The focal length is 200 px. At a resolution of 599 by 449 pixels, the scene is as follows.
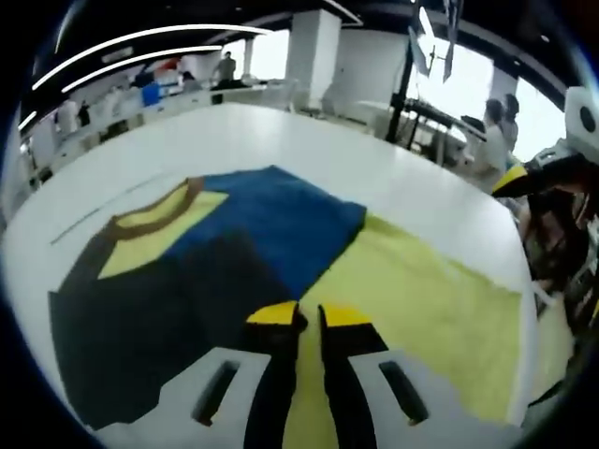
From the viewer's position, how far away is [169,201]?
7.30 inches

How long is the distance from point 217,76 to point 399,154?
484.7 cm

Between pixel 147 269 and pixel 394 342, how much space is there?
193 millimetres

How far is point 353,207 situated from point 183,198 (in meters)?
0.184

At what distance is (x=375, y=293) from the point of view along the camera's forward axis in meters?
0.137

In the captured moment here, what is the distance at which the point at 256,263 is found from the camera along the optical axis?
0.466 feet

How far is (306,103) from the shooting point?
3453mm

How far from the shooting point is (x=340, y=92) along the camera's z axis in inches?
160.62

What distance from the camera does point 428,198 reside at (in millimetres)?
264

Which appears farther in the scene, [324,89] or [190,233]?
[324,89]

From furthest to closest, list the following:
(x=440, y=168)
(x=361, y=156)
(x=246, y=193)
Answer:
1. (x=440, y=168)
2. (x=361, y=156)
3. (x=246, y=193)

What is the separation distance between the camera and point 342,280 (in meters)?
0.144

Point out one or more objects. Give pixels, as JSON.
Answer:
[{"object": "bkgd people", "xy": [493, 132]}]

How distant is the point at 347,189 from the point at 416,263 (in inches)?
5.07

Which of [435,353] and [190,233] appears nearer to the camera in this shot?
[435,353]

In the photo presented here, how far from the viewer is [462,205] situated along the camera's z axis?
270 mm

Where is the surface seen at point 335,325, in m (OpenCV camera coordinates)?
(0.014, 0.051, 0.085)

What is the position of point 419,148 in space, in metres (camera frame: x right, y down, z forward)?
(1.360, -0.861, 2.005)
